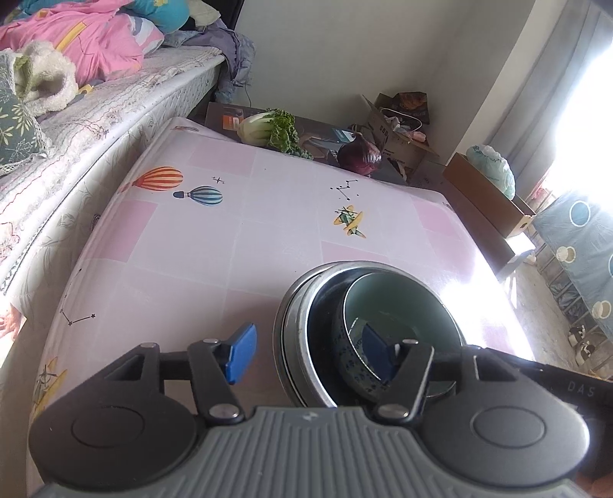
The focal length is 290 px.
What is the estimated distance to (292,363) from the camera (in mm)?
181

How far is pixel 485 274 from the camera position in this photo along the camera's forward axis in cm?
45.7

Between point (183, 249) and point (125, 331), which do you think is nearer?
point (125, 331)

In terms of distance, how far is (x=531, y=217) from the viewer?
2.975 feet

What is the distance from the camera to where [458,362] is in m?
0.083

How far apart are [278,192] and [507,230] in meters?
0.904

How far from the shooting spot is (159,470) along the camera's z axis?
0.124ft

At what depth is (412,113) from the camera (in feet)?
5.118

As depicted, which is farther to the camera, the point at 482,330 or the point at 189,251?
the point at 482,330

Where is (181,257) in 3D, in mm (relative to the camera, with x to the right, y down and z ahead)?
(-128, -4, 268)

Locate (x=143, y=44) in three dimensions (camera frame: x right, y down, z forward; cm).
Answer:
(-54.1, -71.2, 61.2)

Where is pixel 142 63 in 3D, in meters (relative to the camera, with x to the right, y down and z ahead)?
(-0.470, -0.561, 0.556)

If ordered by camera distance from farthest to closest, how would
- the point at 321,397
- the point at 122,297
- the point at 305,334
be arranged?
the point at 122,297 > the point at 305,334 > the point at 321,397

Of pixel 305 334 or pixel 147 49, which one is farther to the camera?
pixel 147 49

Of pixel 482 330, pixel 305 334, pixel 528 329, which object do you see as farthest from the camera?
pixel 528 329

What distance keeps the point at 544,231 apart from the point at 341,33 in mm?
2251

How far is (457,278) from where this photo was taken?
0.413 m

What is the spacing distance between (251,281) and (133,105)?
447mm

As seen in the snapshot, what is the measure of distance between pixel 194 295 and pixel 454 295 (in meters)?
0.344

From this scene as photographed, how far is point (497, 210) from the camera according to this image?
2.912 ft

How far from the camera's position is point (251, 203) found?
1.197 ft

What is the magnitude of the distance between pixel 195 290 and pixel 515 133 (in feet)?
5.749

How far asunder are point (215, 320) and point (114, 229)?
160 mm
